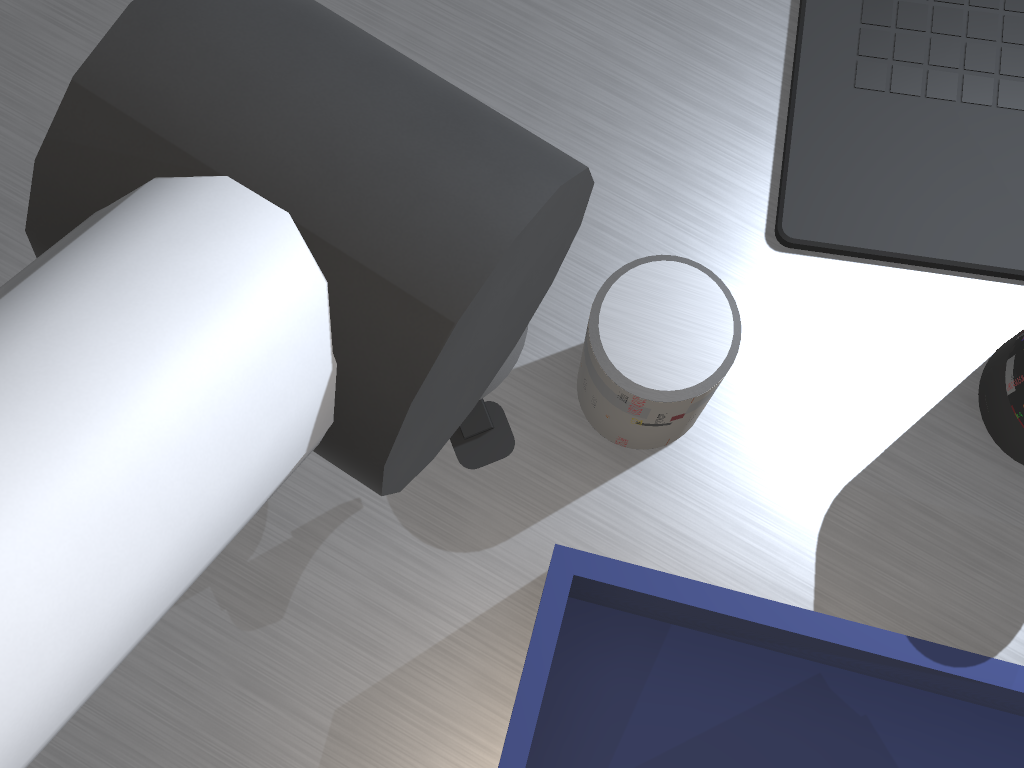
Tell me: the spot at pixel (x=592, y=622) or the can near (x=656, y=350), which is nearer the camera? Answer: Looks like the can near (x=656, y=350).
What is the depth value of the spot at pixel (x=661, y=163)? Answer: 28.8 inches from the camera.
Say which is more distant from the camera: the spot at pixel (x=35, y=298) or the spot at pixel (x=500, y=700). Answer: The spot at pixel (x=500, y=700) is farther.
